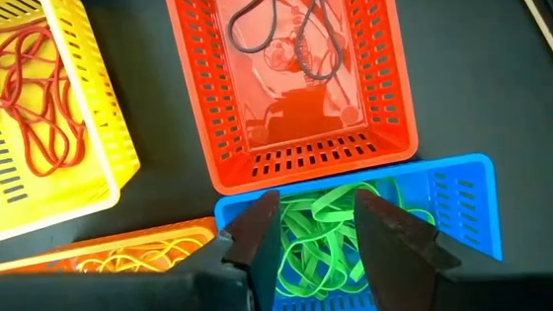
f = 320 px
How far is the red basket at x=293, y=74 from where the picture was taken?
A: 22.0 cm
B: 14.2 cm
A
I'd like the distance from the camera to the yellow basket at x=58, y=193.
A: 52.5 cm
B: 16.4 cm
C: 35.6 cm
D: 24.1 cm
D
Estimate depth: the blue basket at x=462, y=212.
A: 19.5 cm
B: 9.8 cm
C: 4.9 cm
A
